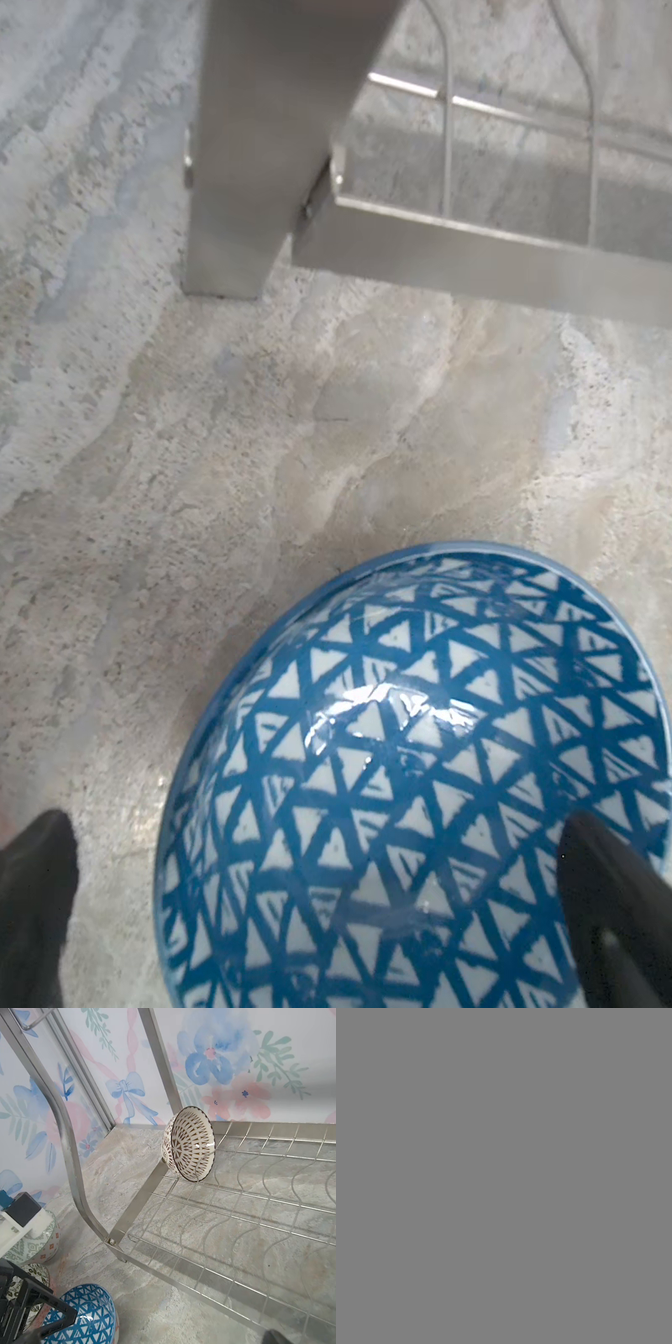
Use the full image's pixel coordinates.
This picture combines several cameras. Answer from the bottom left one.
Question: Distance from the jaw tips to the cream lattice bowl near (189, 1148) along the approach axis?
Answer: 14.7 in.

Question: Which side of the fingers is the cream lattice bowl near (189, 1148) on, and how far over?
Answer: Right 2.9 in.

